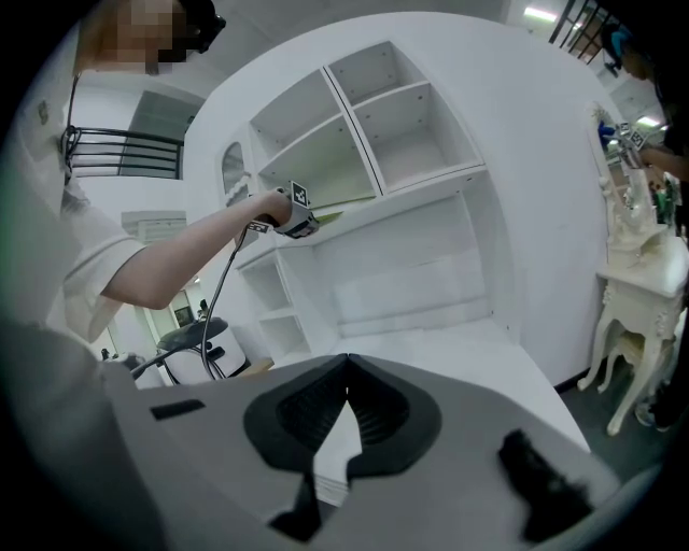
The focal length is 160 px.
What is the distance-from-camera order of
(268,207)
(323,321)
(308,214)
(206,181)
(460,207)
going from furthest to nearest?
1. (206,181)
2. (323,321)
3. (460,207)
4. (308,214)
5. (268,207)

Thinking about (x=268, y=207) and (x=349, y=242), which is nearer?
(x=268, y=207)

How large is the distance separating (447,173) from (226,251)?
1498mm

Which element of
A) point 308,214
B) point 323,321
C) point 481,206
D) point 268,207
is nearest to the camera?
point 268,207

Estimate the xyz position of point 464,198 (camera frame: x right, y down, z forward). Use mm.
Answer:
(456, -291, 515)

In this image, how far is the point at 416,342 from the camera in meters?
0.570

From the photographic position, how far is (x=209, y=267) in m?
1.339

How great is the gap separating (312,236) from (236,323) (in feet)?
4.105

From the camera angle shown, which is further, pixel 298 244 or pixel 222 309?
pixel 222 309

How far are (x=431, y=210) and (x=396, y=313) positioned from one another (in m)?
0.459

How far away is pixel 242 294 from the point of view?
1.148m

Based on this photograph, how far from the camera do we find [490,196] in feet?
1.109

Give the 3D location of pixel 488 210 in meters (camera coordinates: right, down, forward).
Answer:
(0.423, -0.189, 0.377)

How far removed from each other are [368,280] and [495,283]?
497mm

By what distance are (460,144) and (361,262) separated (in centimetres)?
56.8

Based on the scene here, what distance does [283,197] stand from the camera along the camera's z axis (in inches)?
12.20

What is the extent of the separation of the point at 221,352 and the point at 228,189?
3.404ft

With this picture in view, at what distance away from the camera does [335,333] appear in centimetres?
77.4

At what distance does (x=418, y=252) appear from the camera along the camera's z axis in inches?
24.57

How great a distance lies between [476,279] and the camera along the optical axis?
0.550m

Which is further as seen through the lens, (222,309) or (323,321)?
(222,309)

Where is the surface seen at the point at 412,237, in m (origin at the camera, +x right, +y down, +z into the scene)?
(0.268, -0.147, 0.622)

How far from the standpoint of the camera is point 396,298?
27.09 inches
